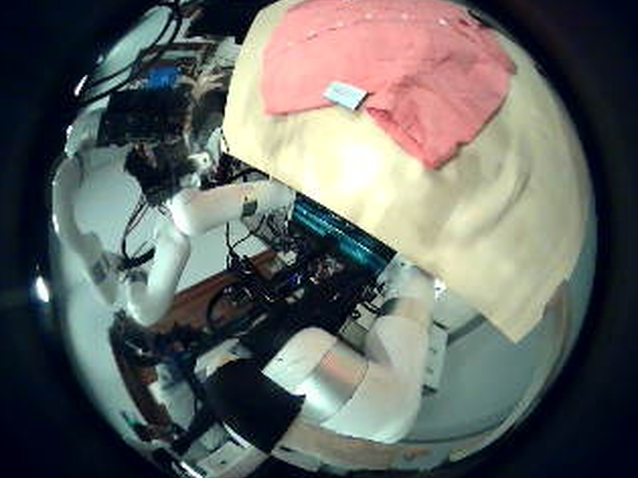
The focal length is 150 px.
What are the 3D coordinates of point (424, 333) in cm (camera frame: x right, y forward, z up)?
(14.3, 16.2, -12.9)

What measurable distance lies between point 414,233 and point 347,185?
16.1cm

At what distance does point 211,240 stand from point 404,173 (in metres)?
2.121

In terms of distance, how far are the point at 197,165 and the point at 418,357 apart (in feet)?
1.329

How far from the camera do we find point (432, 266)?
0.815 ft

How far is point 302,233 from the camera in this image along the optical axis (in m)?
0.508

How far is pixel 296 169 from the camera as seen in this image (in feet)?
1.195

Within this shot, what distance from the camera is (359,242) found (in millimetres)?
386

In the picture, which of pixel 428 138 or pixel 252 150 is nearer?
pixel 428 138

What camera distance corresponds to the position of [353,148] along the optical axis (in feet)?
0.862

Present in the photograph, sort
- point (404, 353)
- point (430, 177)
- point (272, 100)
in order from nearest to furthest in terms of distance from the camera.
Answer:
point (404, 353)
point (430, 177)
point (272, 100)

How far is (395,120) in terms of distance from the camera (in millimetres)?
180

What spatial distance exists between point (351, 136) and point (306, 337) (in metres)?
0.331

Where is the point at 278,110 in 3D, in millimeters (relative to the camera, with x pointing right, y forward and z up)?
(-106, 317, 340)

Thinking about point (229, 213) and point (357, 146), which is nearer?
point (357, 146)

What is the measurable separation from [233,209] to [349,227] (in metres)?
0.294

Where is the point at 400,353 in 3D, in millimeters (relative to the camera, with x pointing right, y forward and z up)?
(95, 141, -135)

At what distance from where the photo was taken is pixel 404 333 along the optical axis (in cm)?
16.4

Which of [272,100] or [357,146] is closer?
[357,146]

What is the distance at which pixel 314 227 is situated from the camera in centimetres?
46.5

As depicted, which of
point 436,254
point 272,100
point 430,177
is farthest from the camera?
point 272,100

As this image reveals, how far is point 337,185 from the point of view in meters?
0.314

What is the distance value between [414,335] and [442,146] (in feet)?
0.824
